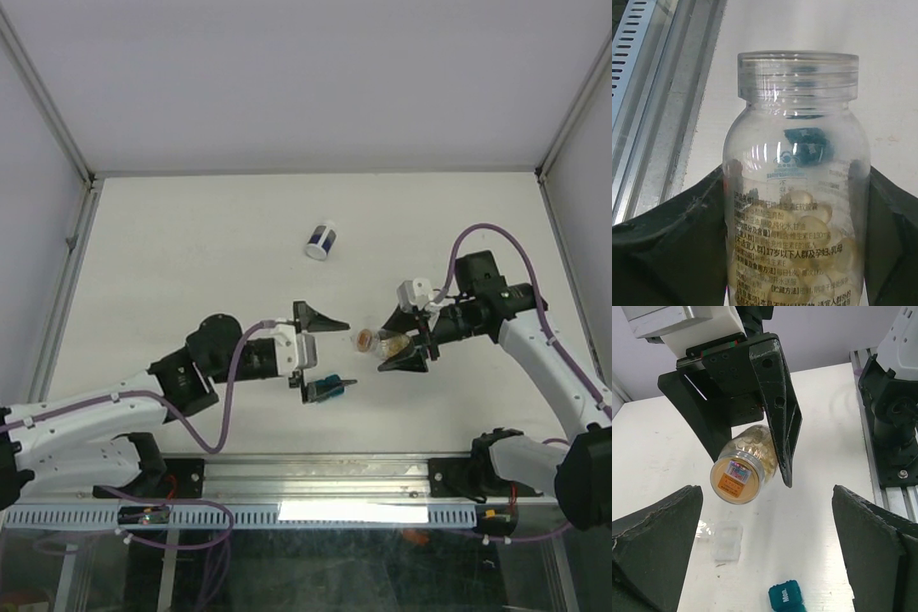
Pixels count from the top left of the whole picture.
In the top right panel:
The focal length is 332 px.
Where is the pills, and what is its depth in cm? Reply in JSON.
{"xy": [807, 262], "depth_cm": 9.7}
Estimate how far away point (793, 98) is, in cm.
9.4
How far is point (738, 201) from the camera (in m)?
0.102
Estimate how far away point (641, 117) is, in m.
0.353
